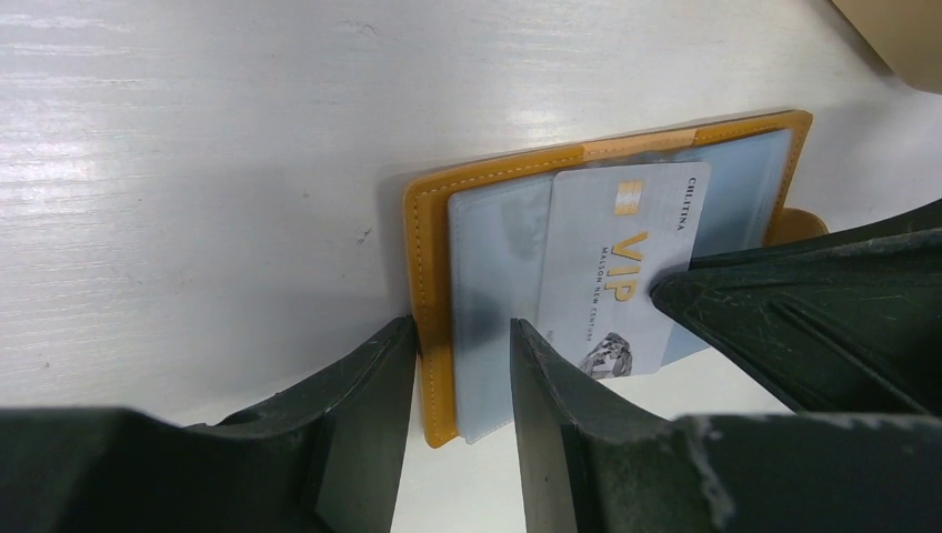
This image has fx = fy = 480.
1. Which side should I shove the silvery VIP credit card at 622,255 from, right or left, so it slides out of the frame across the closer side edge?
left
2. Measuring sideways from the silvery VIP credit card at 622,255, which edge of the frame, right or left, could a ruler reach in the shortest distance?
right
